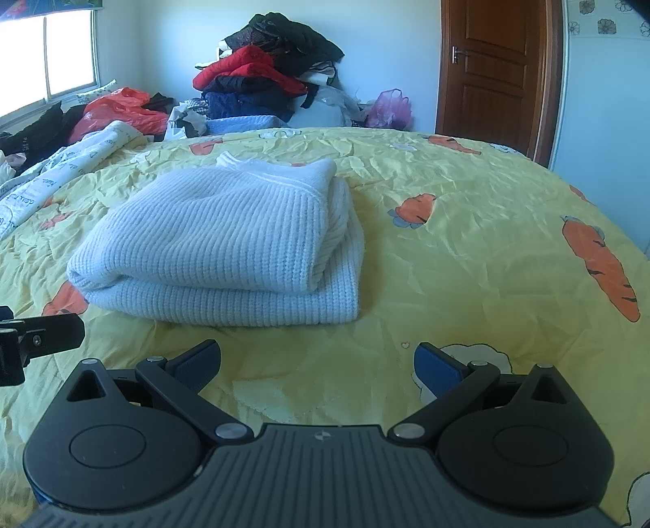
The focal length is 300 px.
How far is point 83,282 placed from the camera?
0.619ft

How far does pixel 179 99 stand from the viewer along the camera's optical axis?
2226mm

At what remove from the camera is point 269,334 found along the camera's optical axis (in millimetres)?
202

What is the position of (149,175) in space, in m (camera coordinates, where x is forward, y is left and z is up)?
(0.492, 0.329, 0.186)

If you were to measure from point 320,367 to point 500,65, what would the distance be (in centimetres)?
258.6

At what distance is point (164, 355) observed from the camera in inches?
7.22

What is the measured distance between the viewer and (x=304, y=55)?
164.4cm

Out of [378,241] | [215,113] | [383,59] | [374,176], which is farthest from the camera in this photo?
[383,59]

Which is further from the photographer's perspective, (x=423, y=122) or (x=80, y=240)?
(x=423, y=122)

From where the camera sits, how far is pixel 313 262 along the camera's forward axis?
18.2 cm

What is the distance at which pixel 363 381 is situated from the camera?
17.3 cm

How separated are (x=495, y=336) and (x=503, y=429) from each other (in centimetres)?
16.7

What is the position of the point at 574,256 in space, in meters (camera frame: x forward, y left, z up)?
(0.267, -0.301, 0.018)

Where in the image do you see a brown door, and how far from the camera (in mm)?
[492,73], 1682 mm

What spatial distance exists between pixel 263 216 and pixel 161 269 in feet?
0.261

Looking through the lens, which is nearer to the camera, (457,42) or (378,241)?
(378,241)

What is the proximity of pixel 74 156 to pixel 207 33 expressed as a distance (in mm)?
2216

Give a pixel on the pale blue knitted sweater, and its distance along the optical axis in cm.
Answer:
(228, 244), 18.6 cm

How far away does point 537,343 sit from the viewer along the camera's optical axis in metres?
0.183
